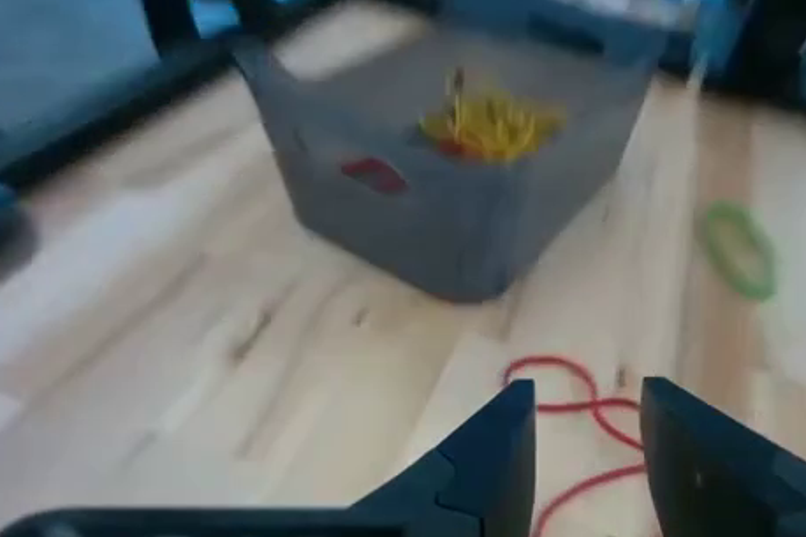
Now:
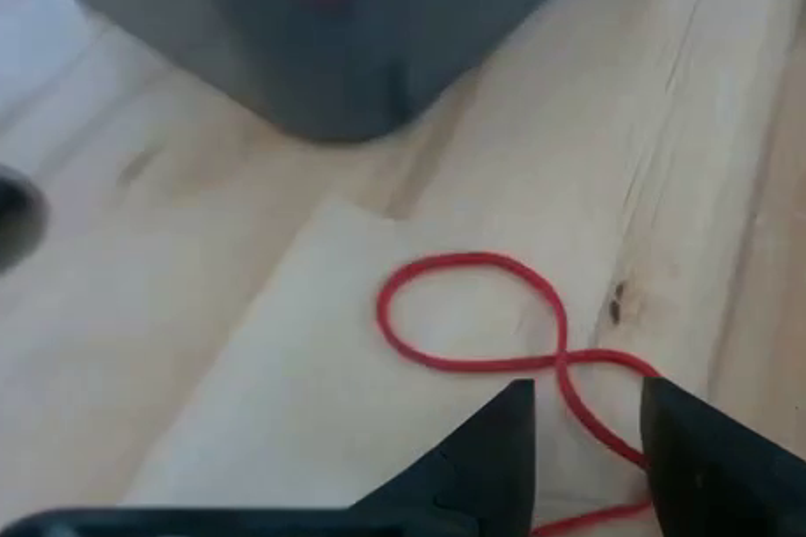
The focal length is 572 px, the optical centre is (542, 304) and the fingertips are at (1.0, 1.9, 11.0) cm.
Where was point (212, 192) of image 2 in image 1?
[401, 331]
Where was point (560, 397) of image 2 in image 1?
[596, 426]
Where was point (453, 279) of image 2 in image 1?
[534, 371]
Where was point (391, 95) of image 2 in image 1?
[498, 271]
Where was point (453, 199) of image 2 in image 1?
[529, 331]
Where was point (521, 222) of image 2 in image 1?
[566, 341]
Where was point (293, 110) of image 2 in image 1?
[445, 286]
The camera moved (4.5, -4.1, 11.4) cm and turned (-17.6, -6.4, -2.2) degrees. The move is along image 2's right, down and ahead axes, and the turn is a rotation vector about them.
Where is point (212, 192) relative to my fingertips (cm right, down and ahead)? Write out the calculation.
In image 1: (401, 331)
Lens distortion: small
Corrected for the turn = (401, 331) rotated by (17.6, 6.4, 2.2) degrees = (467, 149)
Shift in x = 467 - 212 = 255 px
Pixels from centre = 467 - 542 = -75 px
Depth = (focal length * move right - pixels from centre * move ahead) / shift = (572 * 4.5 - (-75) * 11.4) / 255 = (2574 - (-855)) / 255 = 3429 / 255 = 13.4 cm
Right of the camera = (x - centre x) * depth / focal length = (212 - 542) * 13.4 / 572 = -7.7 cm
Down from the camera = (y - centre y) * depth / focal length = (192 - 304) * 13.4 / 572 = -2.6 cm
Offset = (right, down, depth) - fingertips = (-7.7, -2.6, 13.4) - (1.0, 1.9, 11.0) = (-8.7, -4.5, 2.4) cm
Would closing now pinch that exact spot? no
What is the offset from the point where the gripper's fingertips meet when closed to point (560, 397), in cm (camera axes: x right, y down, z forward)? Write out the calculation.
In image 1: (596, 426)
Lens distortion: small
Corrected for the turn = (596, 426) rotated by (17.6, 6.4, 2.2) degrees = (659, 252)
Shift in y = 252 - 397 = -145 px
Pixels from centre = 252 - 304 = -52 px
Depth = (focal length * move down - pixels from centre * move ahead) / shift = (572 * (-4.1) - (-52) * 11.4) / (-145) = (-2345.2 - (-592.8)) / (-145) = -1752.4 / (-145) = 12.1 cm
Right of the camera = (x - centre x) * depth / focal length = (560 - 542) * 12.1 / 572 = 0.4 cm
Down from the camera = (y - centre y) * depth / focal length = (397 - 304) * 12.1 / 572 = 2.0 cm
Offset = (right, down, depth) - fingertips = (0.4, 2.0, 12.1) - (1.0, 1.9, 11.0) = (-0.6, 0.1, 1.1) cm
Would closing now pinch that exact spot? maybe
